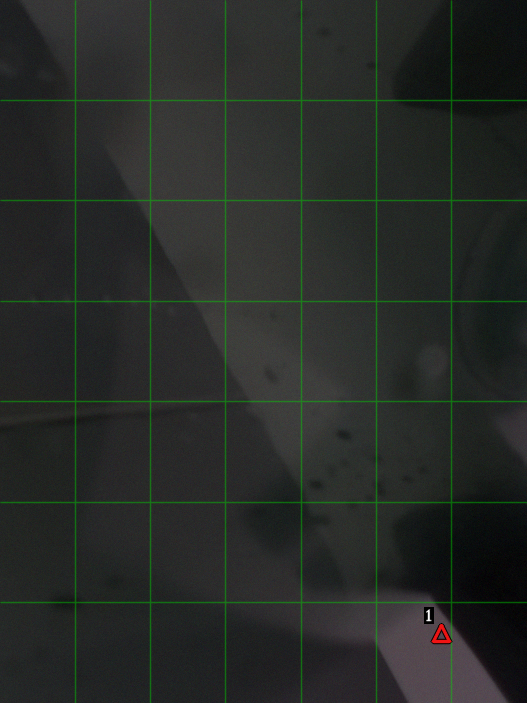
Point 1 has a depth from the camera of 18 cm.
